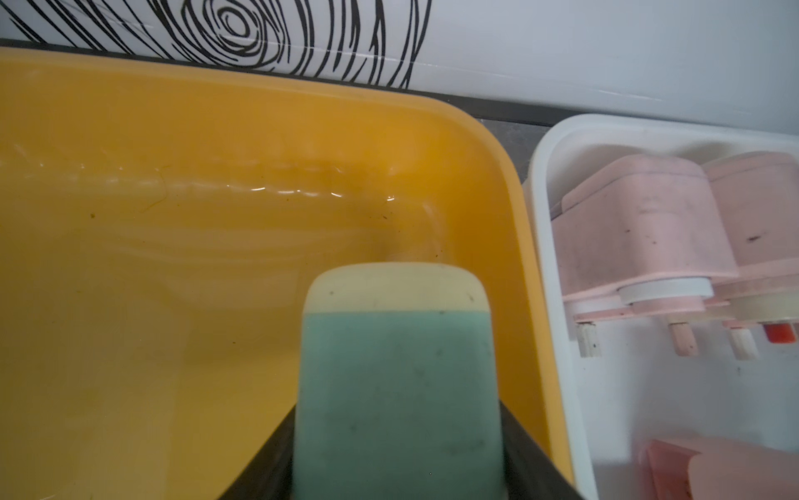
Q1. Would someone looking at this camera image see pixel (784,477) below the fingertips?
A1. yes

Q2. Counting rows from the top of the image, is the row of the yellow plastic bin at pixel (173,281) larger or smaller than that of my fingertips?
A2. smaller

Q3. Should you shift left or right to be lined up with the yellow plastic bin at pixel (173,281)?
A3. left

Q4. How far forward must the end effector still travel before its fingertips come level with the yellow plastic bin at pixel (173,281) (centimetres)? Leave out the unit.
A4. 7.8

